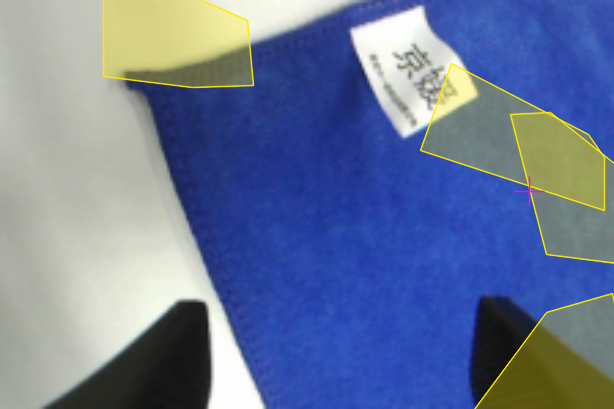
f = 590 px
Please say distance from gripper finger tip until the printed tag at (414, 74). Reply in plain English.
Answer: approx 3.3 inches
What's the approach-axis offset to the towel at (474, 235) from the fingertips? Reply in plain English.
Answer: 3.2 inches or so.
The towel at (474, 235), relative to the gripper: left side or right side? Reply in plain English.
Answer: For the towel at (474, 235), it's right.
